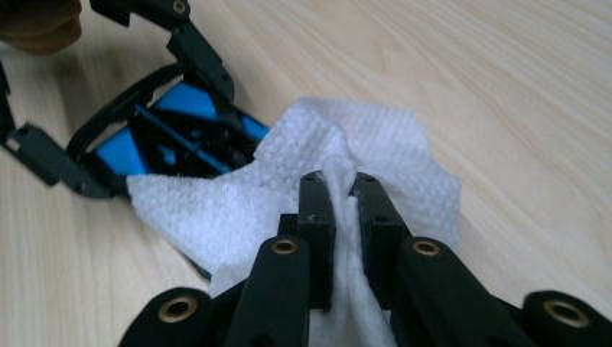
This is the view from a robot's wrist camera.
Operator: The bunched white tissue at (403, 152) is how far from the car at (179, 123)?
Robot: About 10.1 cm.
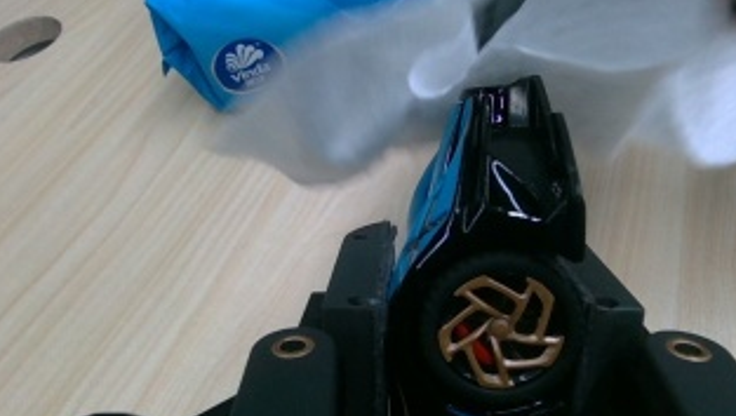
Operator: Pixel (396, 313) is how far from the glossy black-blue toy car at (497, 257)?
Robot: About 1.8 cm.
